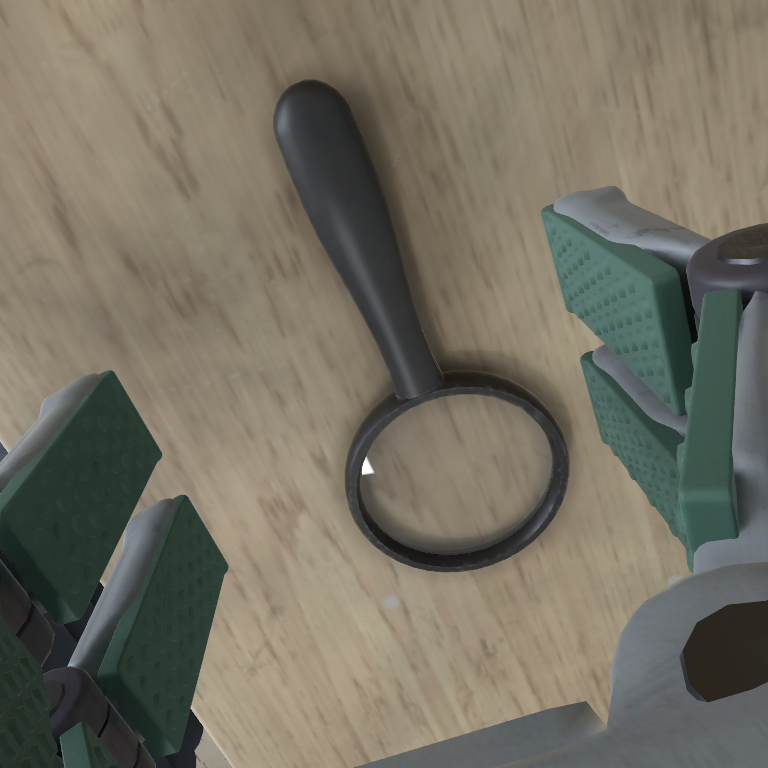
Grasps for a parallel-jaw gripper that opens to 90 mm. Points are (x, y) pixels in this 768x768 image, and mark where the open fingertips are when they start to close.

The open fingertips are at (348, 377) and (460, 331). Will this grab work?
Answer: Yes

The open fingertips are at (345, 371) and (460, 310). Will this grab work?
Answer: Yes

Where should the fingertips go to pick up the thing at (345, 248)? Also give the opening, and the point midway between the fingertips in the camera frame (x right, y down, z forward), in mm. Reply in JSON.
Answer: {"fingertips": [[345, 363], [512, 337]], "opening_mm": 59, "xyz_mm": [16, -12, 249]}

